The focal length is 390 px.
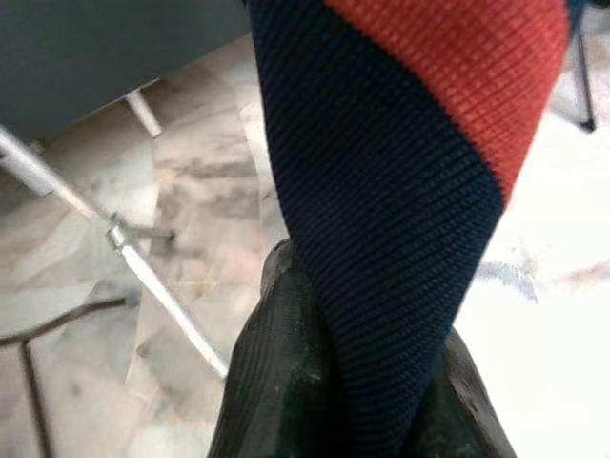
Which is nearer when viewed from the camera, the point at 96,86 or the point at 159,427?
the point at 159,427

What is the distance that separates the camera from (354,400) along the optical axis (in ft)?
0.187

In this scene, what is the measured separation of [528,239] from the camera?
800mm

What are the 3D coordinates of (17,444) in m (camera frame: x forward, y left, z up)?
(0.742, 0.566, -0.422)

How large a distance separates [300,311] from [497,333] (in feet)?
2.485

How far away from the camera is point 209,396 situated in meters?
0.727

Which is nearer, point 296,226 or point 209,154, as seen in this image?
point 296,226

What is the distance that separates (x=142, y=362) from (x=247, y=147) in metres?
0.594

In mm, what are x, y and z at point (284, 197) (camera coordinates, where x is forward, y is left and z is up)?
(61, 4, 5)

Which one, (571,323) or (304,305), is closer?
(304,305)

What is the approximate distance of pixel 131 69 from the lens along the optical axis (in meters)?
0.936

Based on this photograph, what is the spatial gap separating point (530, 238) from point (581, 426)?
13.84 inches

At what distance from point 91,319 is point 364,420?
3.141 feet

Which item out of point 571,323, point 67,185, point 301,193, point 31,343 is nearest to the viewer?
point 301,193

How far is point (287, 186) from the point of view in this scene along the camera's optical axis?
6.0cm

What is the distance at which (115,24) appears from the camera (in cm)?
85.8

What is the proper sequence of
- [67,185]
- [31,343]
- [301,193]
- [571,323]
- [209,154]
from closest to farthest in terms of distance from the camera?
[301,193]
[67,185]
[571,323]
[31,343]
[209,154]

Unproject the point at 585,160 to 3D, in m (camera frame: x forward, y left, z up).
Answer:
(0.878, -0.631, 0.149)

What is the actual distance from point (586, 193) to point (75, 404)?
115.9 cm

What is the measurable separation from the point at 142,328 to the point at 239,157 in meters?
0.494

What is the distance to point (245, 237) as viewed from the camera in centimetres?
90.9

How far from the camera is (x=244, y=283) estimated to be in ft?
2.770

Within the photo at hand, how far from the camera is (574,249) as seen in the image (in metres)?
0.772
